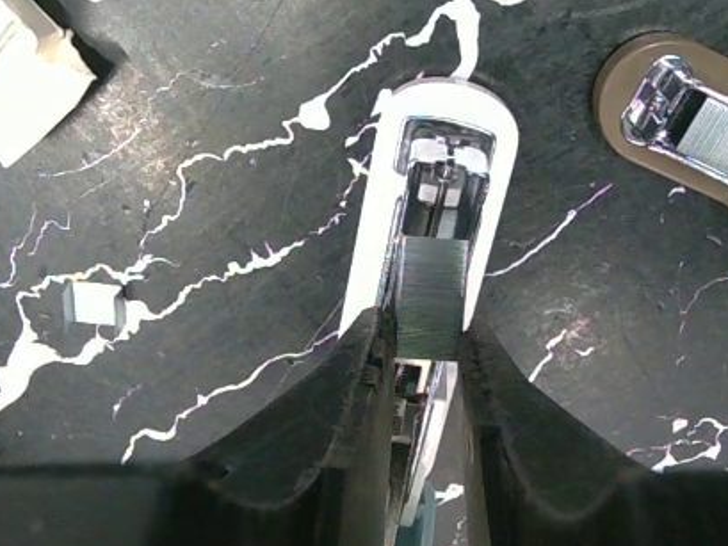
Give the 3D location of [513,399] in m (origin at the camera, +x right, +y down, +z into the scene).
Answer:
(0.019, 0.016, 0.097)

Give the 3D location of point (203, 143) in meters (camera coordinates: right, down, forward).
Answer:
(-0.035, -0.029, 0.173)

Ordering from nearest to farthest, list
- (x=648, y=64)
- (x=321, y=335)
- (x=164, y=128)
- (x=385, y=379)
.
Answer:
(x=385, y=379), (x=648, y=64), (x=164, y=128), (x=321, y=335)

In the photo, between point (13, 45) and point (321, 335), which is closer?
point (13, 45)

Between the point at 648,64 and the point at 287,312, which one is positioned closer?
the point at 648,64

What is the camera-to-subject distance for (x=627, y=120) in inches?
6.02

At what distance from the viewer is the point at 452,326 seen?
14.0 centimetres

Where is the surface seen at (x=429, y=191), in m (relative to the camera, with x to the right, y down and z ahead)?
(0.014, -0.017, 0.157)

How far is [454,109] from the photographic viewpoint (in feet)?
0.51

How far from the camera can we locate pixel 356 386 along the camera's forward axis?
0.337 feet

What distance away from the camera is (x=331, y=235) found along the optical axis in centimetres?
18.1

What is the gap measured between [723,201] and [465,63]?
2.50 inches

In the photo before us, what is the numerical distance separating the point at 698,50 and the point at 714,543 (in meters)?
0.14

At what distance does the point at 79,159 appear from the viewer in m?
0.18

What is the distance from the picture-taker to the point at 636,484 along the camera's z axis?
3.3 cm

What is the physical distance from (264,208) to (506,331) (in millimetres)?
66

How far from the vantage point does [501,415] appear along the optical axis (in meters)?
0.09

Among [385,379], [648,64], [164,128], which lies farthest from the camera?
[164,128]

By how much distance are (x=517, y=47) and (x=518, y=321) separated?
0.218 feet

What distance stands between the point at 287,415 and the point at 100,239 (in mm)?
109

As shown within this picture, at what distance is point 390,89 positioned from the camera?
0.16 meters

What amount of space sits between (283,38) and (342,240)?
0.05 metres

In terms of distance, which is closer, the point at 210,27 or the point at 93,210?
the point at 210,27
